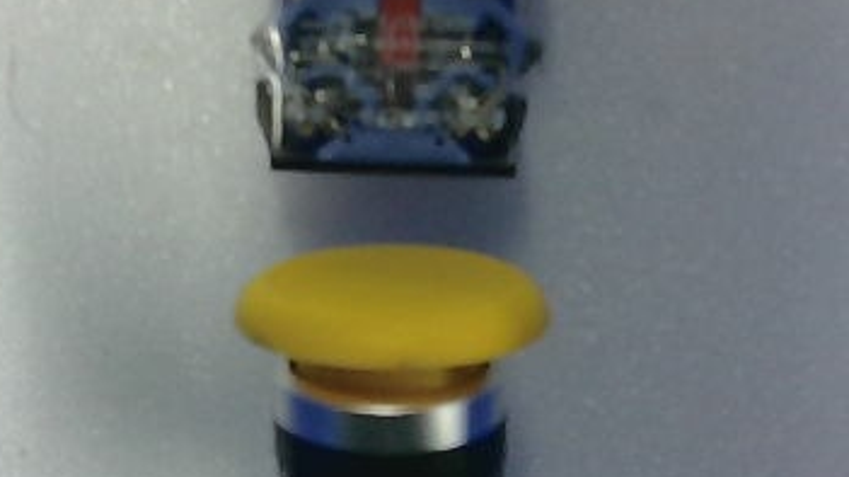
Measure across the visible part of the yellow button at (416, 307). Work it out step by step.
True span ≈ 4.0 cm
Edges: (238, 307), (547, 307)
Span in the image = 547 − 238 = 309 px
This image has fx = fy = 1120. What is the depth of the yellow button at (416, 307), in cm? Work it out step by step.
Depth = focal length × true span ÷ span in the image = 1120 × 4.0 ÷ 309 = 14.5 cm
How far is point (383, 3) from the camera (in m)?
0.14
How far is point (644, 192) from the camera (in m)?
0.17
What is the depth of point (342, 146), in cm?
14.5
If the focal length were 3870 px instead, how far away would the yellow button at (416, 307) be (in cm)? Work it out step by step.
Depth = focal length × true span ÷ span in the image = 3870 × 4.0 ÷ 309 = 50.1 cm
